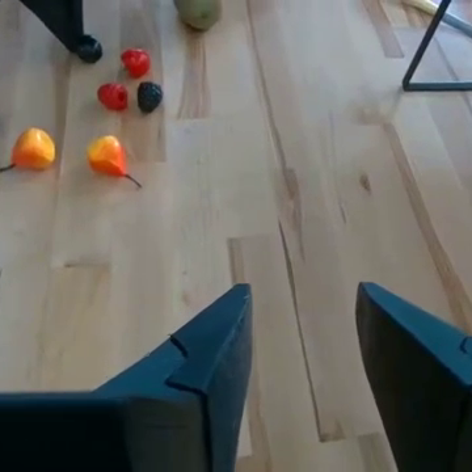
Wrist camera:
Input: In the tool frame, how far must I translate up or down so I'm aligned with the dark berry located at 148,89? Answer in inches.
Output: 1.6 inches up
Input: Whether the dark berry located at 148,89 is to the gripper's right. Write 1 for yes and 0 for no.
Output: 0
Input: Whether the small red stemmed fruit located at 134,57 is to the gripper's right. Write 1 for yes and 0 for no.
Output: 0
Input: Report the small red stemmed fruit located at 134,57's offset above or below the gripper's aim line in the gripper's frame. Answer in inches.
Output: 2.8 inches up
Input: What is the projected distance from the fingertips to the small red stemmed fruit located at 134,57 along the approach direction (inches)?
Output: 13.4 inches
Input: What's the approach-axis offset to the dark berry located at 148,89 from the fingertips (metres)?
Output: 0.310 metres
